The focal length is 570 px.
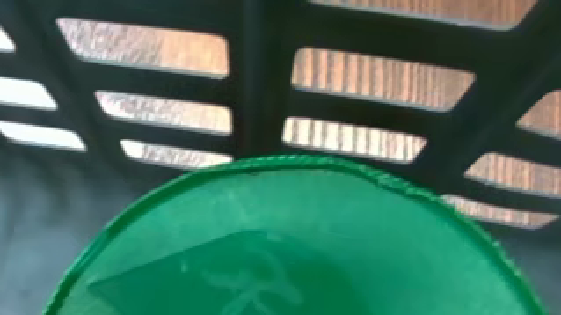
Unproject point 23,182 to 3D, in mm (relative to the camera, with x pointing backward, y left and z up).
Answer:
(-150, 70, -7)

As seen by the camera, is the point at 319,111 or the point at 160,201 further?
the point at 319,111

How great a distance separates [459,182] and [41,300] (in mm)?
110

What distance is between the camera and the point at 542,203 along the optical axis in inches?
4.71

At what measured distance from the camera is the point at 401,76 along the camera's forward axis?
87mm

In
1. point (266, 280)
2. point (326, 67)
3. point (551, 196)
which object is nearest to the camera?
point (266, 280)

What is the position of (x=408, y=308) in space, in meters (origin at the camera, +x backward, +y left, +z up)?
(-0.066, -0.015, -0.018)

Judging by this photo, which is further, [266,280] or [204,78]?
[204,78]

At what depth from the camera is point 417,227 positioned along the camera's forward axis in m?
0.069

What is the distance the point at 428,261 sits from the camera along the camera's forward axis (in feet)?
0.222

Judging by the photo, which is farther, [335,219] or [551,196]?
[551,196]

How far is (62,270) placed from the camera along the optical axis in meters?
0.149

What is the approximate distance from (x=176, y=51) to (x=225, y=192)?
30 millimetres

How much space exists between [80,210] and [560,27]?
0.122 metres

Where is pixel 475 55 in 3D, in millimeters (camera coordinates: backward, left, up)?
(-79, -26, 13)

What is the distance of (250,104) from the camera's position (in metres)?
0.103

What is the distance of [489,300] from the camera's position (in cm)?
6.6

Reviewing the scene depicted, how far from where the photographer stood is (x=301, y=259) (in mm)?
67

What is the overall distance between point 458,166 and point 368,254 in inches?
1.98

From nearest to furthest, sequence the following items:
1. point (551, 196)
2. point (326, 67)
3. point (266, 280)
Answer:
point (266, 280) < point (326, 67) < point (551, 196)

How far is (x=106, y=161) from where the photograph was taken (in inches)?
5.46
